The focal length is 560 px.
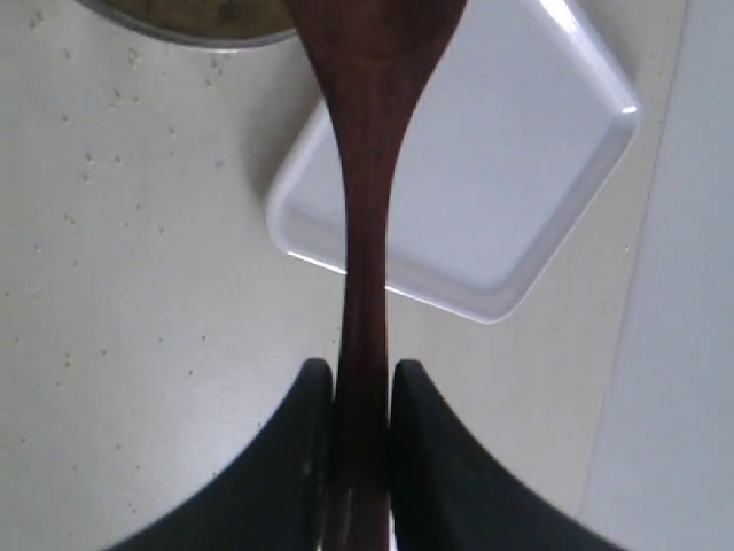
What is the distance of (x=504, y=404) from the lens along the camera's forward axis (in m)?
0.54

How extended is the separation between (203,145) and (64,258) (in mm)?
75

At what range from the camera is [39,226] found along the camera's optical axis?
227 millimetres

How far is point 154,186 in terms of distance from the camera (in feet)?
0.81

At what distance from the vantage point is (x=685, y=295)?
52.9 cm

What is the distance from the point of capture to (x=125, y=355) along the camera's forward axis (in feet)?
0.91

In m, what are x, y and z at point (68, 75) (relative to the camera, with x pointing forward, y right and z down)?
(0.209, -0.108, -0.064)

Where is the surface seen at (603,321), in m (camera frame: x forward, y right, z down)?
(0.582, 0.245, 0.073)

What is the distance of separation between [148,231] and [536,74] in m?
0.24

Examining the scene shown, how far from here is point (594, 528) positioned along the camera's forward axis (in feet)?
2.74

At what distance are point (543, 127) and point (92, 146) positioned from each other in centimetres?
27.3

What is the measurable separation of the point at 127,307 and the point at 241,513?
0.732 ft

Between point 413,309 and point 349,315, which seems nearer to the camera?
point 349,315

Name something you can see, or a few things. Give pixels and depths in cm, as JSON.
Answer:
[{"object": "wooden spoon", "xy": [368, 230], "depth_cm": 10.5}]

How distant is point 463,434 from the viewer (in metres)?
0.09

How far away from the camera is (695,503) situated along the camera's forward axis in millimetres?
647

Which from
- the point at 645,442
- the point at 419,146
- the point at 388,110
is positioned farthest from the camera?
the point at 645,442

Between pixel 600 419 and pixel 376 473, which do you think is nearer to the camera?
pixel 376 473
